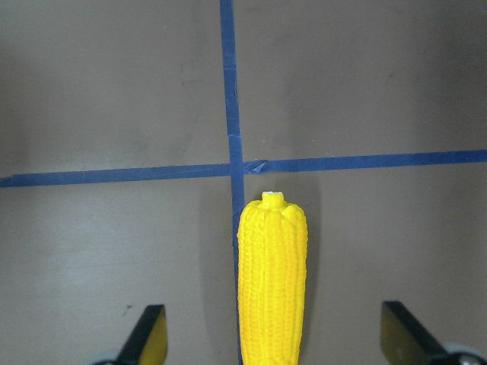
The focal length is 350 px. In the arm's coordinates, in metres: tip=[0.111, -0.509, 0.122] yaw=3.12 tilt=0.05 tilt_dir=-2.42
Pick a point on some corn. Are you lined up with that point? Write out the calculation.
Corn: pixel (272, 231)
Going straight down, the gripper lands at: (259, 260)
Error right in the image: about 0.009 m
Error up in the image: about 0.020 m
Image right, in the arm's axes = (cos(yaw), sin(yaw)) = (cos(3.12), sin(3.12)) = (-1.000, 0.022)
Image up, in the arm's axes = (-sin(yaw), cos(yaw)) = (-0.022, -1.000)
Move = error right * image right + error up * image up = 0.009 * (-1.000, 0.022) + 0.020 * (-0.022, -1.000) = (-0.009, -0.020) m
New position = tip + move = (0.111, -0.509) + (-0.009, -0.020) = (0.102, -0.529) m
Length of the move = sqrt((-0.009)^2 + (-0.020)^2) = 0.022 m
Lined up (within 0.02 m)? 0.022 >= 0.02, so no
